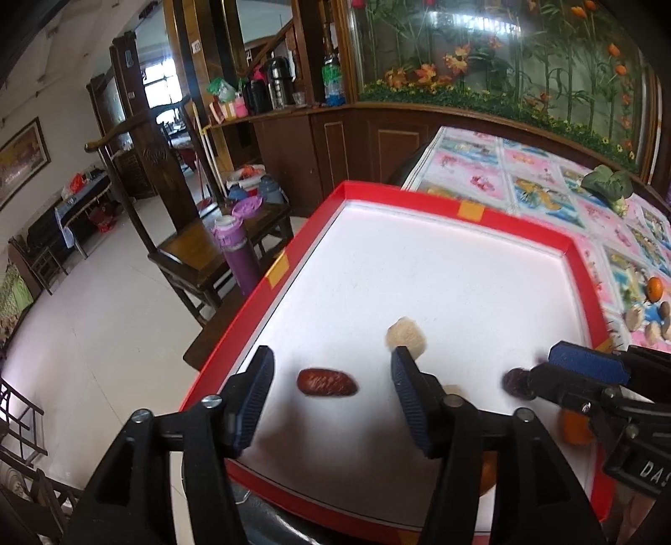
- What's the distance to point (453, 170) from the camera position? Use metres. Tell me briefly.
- The estimated depth of point (453, 170) from the camera is 0.347m.
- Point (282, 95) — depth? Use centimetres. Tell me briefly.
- The distance between the lens and point (282, 95) is 132.3cm.
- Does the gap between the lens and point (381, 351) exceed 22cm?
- No.
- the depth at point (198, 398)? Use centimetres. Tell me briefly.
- Along the camera's viewing axis, point (198, 398) is 12.0cm out.
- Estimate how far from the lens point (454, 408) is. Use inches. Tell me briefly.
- From the lens, point (454, 408) is about 2.7in away.
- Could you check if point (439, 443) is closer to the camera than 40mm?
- No.
